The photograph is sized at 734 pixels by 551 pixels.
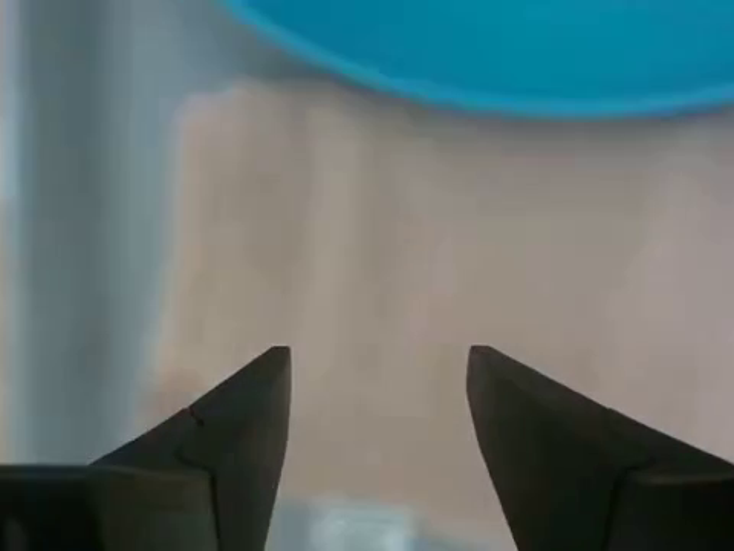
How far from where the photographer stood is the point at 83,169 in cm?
15.1

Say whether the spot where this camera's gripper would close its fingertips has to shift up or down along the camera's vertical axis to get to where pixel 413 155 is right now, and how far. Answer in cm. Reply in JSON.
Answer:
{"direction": "up", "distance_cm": 5.3}

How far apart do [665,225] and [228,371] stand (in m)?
0.13

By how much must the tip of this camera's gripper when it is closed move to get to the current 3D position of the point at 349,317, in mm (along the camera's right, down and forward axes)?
(-8, -7, 36)

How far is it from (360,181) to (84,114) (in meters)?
0.09

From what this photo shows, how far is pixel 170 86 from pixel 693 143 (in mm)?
143

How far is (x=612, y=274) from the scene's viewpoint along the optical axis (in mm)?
135

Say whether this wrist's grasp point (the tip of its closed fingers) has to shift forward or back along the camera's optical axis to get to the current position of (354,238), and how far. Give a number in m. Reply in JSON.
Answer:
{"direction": "forward", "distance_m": 0.034}

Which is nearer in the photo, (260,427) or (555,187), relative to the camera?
(260,427)

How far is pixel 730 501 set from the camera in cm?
4.6

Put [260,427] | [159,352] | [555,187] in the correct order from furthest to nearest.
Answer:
[159,352], [555,187], [260,427]

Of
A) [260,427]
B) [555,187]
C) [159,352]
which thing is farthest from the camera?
[159,352]

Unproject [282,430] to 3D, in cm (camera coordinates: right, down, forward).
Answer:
(-1.6, 3.0, 9.3)

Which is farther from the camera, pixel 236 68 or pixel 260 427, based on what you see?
pixel 236 68

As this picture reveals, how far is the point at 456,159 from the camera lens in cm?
13.8

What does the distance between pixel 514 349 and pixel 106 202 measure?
5.17 inches

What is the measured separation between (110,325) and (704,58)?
0.568 ft

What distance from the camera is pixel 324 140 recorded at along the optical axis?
5.58 inches

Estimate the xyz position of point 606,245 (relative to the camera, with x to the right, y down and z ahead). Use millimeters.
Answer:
(62, -8, 135)

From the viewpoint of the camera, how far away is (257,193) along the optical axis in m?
0.15

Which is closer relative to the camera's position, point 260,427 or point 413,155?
point 260,427

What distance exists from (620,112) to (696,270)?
0.05 meters

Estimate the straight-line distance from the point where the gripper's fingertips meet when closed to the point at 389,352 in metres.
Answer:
0.04

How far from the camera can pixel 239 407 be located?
73mm

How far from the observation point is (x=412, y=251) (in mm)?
141

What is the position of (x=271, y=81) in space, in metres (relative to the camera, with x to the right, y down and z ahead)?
(-0.028, -0.056, 0.142)

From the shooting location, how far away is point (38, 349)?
150mm
